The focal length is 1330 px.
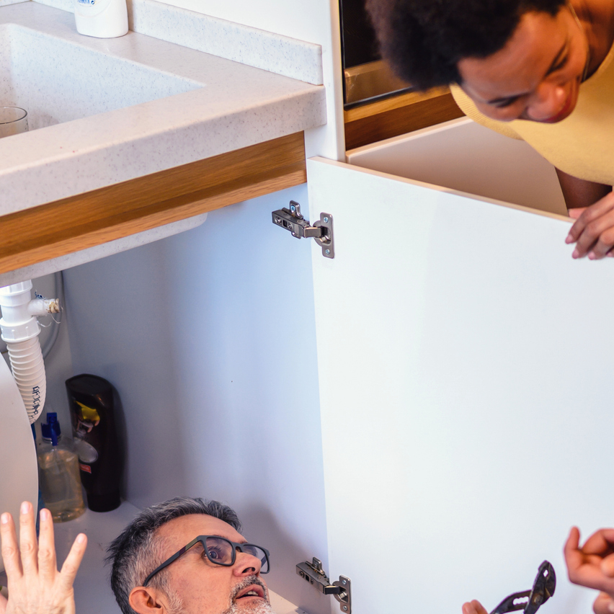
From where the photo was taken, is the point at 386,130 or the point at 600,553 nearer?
the point at 600,553

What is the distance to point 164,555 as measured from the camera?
1767mm

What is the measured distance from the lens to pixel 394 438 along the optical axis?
5.45 feet

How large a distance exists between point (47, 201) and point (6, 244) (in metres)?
0.06

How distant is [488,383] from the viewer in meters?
1.48

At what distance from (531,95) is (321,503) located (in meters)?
0.82

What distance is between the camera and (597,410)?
1.36 meters

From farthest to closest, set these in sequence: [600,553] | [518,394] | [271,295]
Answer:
[271,295] > [518,394] > [600,553]

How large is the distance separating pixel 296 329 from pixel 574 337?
52 centimetres

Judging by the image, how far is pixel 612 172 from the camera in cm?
143

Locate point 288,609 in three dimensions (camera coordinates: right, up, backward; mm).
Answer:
(-29, -456, -1981)

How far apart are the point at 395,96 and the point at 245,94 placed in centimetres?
20

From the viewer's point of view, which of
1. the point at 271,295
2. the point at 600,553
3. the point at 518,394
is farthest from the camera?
the point at 271,295

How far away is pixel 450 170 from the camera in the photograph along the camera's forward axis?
175 cm

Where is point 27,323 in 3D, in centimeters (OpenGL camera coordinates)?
(-38, -2, -186)

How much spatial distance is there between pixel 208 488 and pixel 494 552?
0.65 m

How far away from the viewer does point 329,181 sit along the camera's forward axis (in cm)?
162

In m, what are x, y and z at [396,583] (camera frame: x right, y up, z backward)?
(0.12, -0.37, -1.75)

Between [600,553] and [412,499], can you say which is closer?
[600,553]

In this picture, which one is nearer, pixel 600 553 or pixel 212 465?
pixel 600 553

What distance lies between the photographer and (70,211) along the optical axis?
4.95 ft

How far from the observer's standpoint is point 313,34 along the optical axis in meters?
1.61

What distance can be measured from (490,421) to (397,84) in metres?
0.46
